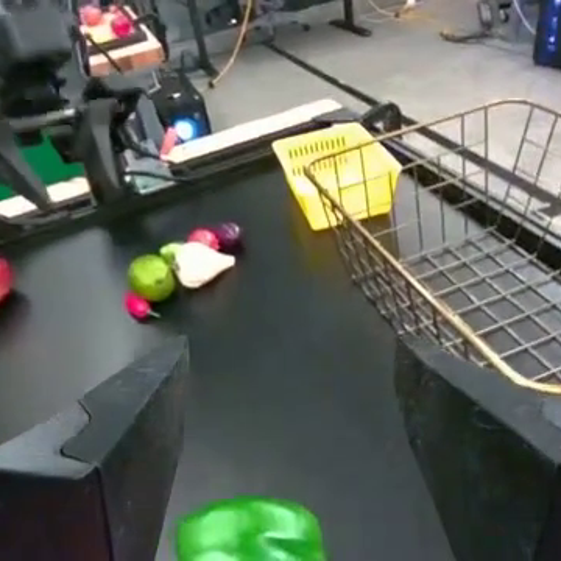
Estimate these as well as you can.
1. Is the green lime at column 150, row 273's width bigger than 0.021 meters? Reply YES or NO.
YES
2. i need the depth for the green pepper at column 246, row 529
0.247 meters
